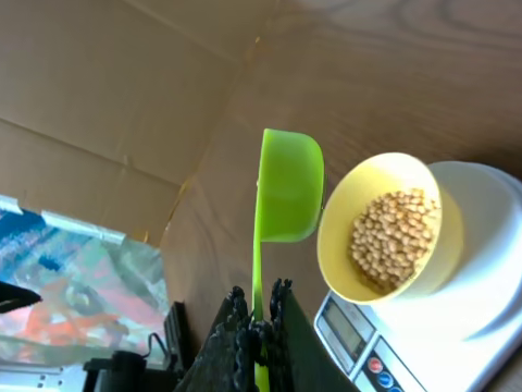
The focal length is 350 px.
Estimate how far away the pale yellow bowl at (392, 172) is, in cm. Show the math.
Real span ≈ 11.4 cm
Edges: (318, 237), (460, 216)
Apparent span = √((460 - 318)² + (237 - 216)²) = 144 px
Distance = focal length · real span / apparent span = 350 · 11.4 / 144 = 27.7 cm
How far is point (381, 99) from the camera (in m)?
0.432
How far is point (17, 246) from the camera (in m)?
0.971
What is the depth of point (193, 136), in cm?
97.1
